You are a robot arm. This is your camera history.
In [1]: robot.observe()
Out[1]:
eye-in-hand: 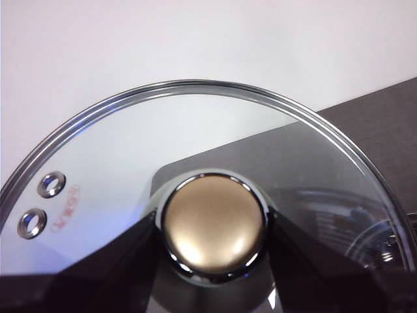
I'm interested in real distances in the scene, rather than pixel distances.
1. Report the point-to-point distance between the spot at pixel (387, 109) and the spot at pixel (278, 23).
346 millimeters
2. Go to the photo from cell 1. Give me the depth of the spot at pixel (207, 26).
690 millimeters
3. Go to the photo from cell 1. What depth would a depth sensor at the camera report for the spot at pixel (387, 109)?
737 millimeters
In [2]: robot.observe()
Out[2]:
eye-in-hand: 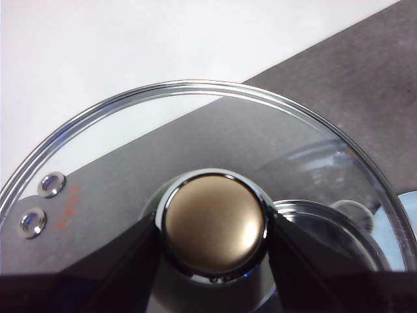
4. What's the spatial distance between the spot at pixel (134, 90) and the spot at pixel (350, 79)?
715 millimeters
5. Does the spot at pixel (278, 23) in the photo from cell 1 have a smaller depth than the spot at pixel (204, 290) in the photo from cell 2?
No
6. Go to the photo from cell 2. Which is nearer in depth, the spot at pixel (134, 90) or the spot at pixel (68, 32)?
The spot at pixel (134, 90)
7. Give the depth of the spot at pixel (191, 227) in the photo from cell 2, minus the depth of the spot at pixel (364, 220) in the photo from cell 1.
-82 millimeters
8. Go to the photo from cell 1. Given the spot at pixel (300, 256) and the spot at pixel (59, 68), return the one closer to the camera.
The spot at pixel (300, 256)
